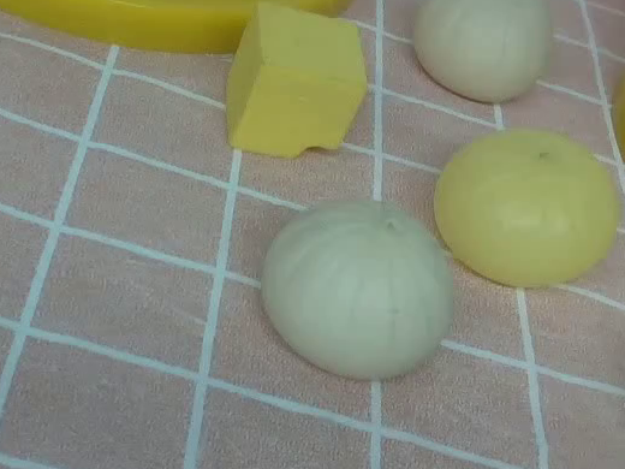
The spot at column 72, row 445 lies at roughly 9.8in from the camera.
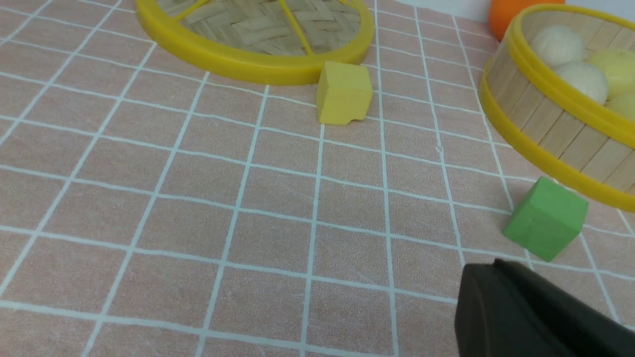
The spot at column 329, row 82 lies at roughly 12.9in from the camera.
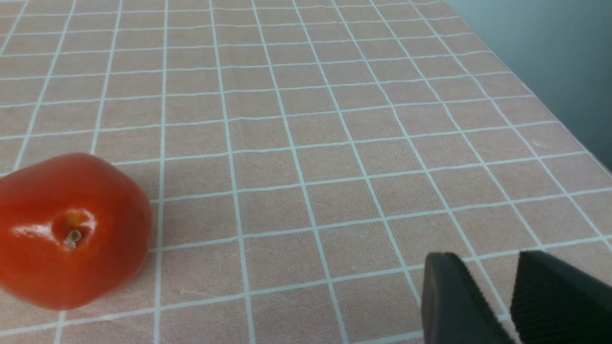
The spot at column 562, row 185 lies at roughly 13.0in from the camera.
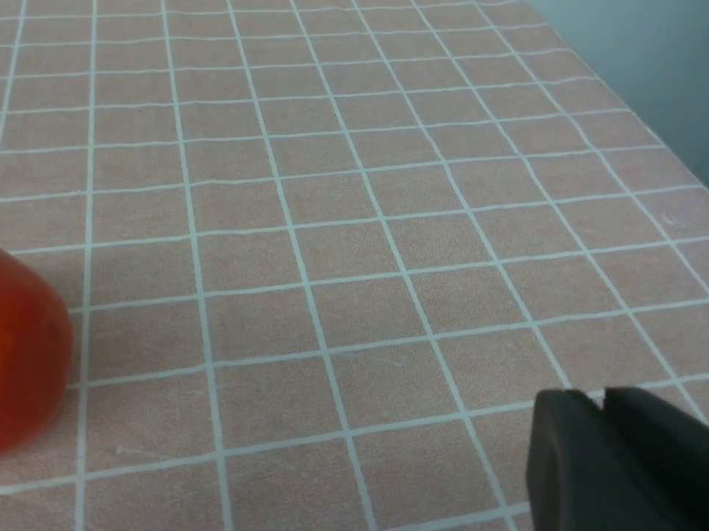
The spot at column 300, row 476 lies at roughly 9.3in from the camera.
